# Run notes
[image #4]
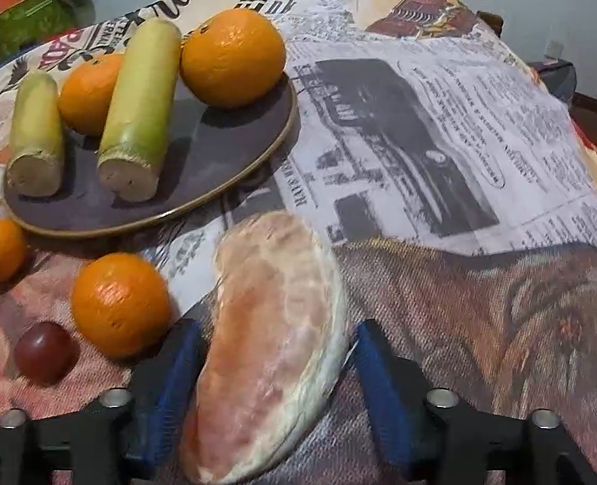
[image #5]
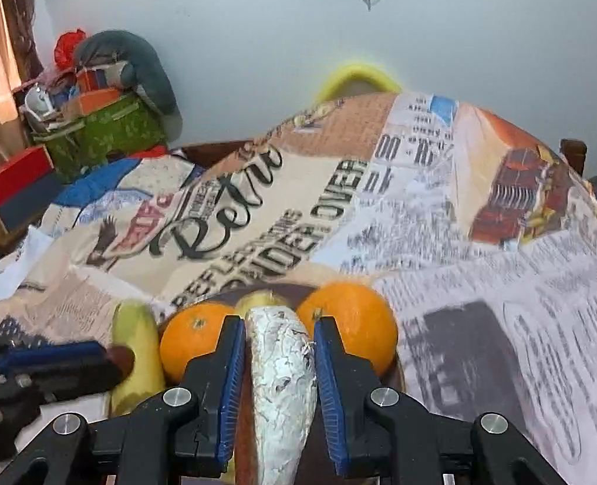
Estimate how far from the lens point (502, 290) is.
around 25.9 centimetres
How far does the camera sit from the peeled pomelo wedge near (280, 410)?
around 10.3 centimetres
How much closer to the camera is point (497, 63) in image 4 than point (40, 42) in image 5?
119.8 centimetres
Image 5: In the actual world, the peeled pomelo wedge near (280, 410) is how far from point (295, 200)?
around 38.8 centimetres
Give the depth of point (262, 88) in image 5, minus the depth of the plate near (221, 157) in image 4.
129.4 centimetres
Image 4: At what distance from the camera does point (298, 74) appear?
around 24.0 centimetres
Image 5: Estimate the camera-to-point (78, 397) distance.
around 12.3 centimetres
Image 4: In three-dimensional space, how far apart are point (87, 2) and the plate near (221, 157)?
around 177.4 centimetres
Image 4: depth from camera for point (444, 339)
around 12.7 centimetres
